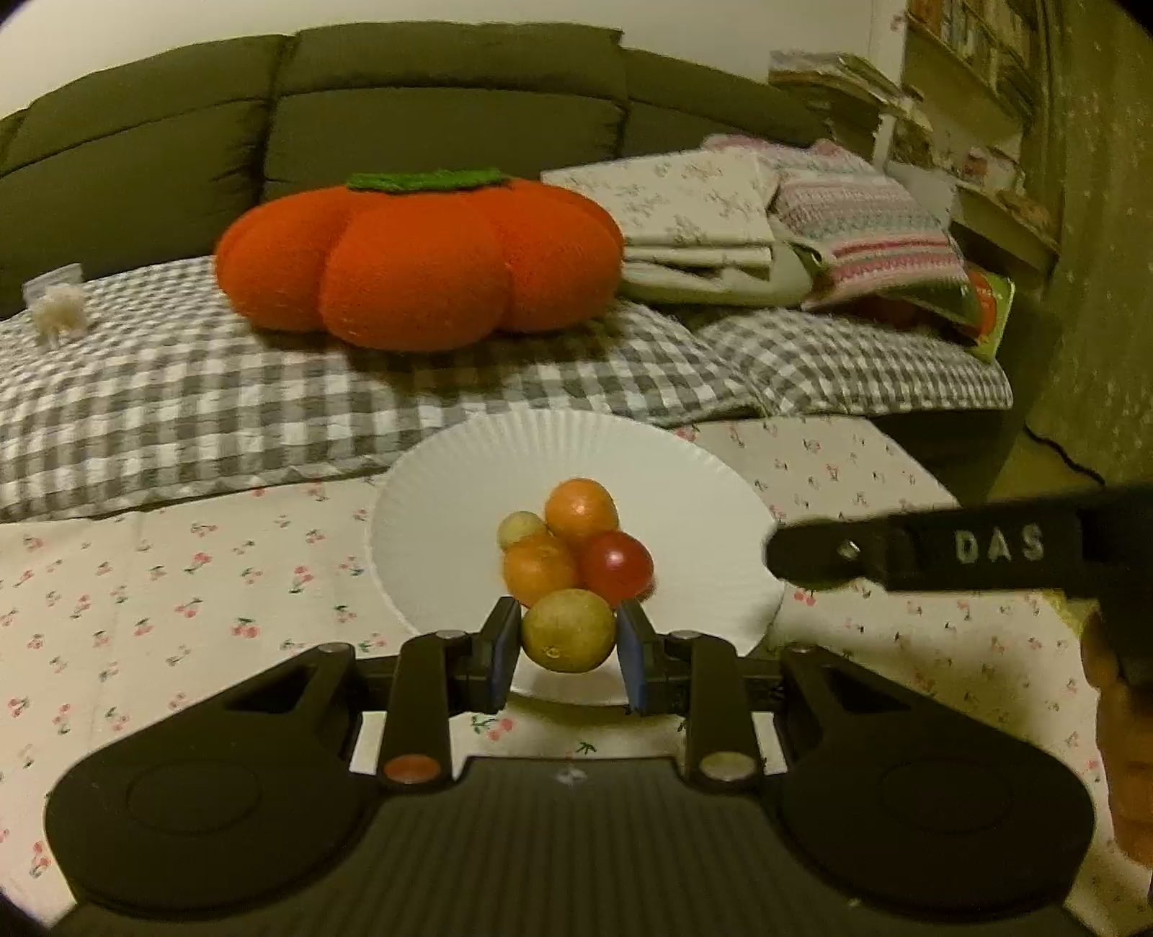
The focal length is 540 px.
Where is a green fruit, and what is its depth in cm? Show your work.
Pixel: (570, 629)
Edges: (567, 589), (567, 672)
Span in the image = 672 - 589 = 83 px
True span ~ 2.4 cm
Depth = focal length * true span / span in the image = 540 * 2.4 / 83 = 15.6 cm
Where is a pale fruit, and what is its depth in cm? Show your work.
Pixel: (518, 525)
Edges: (497, 536), (540, 517)
Span in the image = sqrt((540 - 497)**2 + (536 - 517)**2) = 47 px
True span ~ 2.4 cm
Depth = focal length * true span / span in the image = 540 * 2.4 / 47 = 27.6 cm
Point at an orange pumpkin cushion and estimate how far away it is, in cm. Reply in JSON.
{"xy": [422, 271], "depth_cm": 30.7}
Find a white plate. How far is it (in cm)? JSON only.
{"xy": [442, 502], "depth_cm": 28.3}
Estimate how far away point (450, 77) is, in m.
0.648
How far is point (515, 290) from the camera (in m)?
0.348
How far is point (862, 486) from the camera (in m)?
0.380
